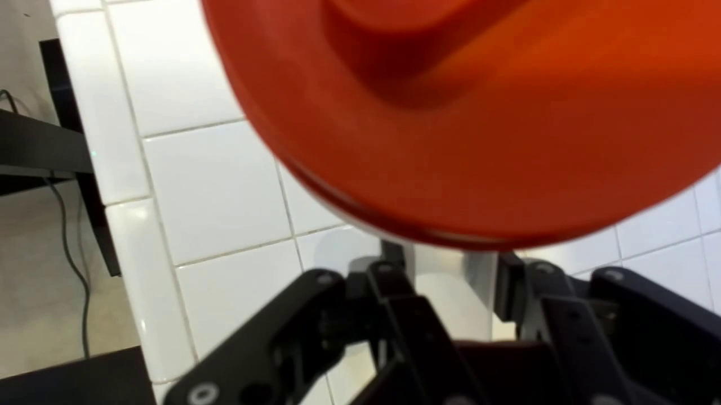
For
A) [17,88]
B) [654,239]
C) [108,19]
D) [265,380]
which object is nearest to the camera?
[265,380]

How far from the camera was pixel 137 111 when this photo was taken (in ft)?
1.114

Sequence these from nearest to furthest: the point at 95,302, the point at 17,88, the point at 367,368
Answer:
1. the point at 367,368
2. the point at 17,88
3. the point at 95,302

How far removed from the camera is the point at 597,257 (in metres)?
0.438

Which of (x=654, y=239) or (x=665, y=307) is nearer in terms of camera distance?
(x=665, y=307)

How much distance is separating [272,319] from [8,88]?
1.347m

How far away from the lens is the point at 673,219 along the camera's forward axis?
45.9cm

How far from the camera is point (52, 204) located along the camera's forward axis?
1138 millimetres

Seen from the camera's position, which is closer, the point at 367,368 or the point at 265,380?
the point at 265,380

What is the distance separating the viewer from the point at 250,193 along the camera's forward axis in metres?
0.361

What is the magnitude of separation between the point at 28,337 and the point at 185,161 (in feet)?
3.918

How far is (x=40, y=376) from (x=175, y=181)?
4.010ft

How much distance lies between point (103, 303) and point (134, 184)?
3.461ft

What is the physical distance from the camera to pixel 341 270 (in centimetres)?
38.0

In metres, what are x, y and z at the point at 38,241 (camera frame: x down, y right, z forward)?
(0.106, -0.890, 1.135)

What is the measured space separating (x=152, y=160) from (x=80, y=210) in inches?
39.88

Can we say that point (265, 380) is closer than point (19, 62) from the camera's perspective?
Yes

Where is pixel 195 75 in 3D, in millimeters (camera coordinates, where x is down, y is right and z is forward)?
(-108, -141, 348)

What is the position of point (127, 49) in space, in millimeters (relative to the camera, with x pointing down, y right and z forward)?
(-125, -191, 337)

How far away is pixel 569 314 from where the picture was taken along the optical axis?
0.097 metres

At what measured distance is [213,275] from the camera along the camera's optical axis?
1.170ft

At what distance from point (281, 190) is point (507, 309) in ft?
0.870

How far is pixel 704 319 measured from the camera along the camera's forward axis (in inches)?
4.05
